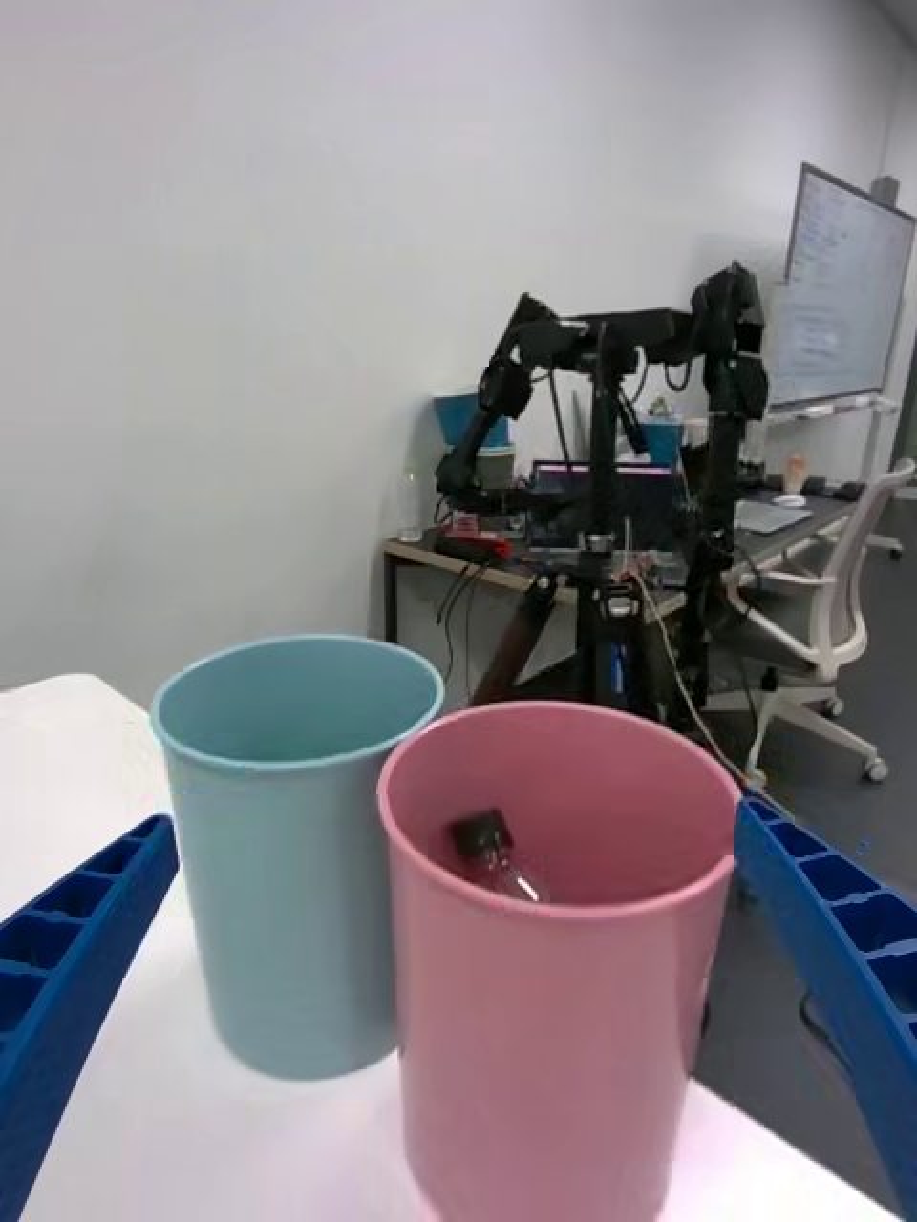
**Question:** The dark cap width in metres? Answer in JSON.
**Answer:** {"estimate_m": 0.020}

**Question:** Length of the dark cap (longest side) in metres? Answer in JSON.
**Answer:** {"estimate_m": 0.032}

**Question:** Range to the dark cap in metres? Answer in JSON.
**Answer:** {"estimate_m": 0.412}

